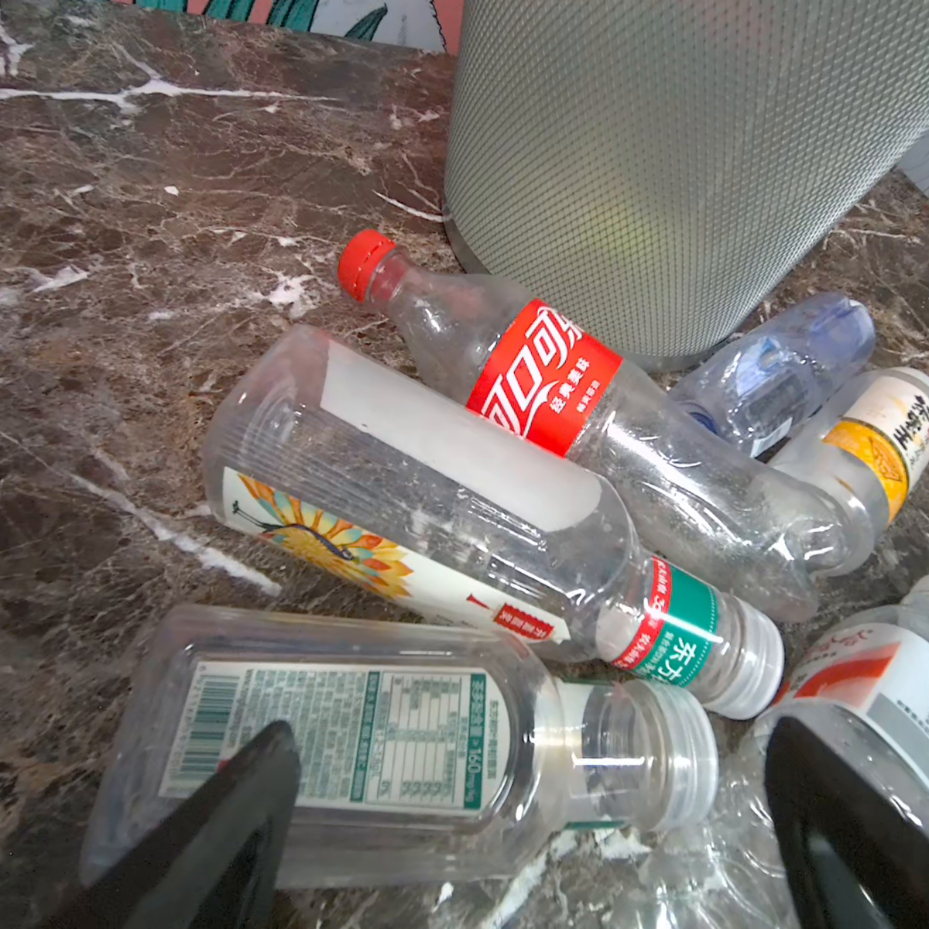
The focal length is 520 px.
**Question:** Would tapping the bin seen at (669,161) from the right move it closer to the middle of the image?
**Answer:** yes

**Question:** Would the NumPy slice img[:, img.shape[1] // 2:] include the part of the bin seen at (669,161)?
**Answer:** yes

